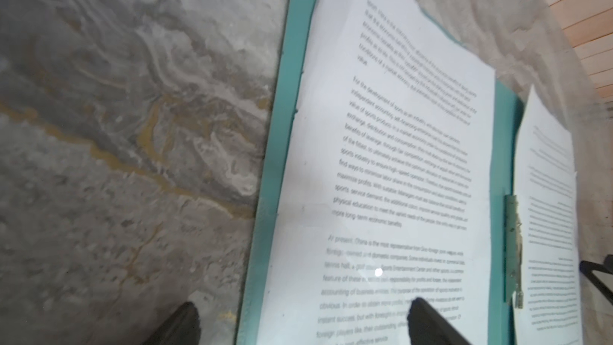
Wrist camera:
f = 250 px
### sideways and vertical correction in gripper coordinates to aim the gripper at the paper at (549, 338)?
29.0 cm to the right, then 20.8 cm down.

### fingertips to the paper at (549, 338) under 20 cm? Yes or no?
No.

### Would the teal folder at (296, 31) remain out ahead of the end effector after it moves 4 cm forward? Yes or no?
Yes.

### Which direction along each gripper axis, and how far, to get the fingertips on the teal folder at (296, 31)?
0.2 cm to the left, then 8.8 cm up, then 8.3 cm forward.

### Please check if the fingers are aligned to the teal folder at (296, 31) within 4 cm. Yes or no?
No.

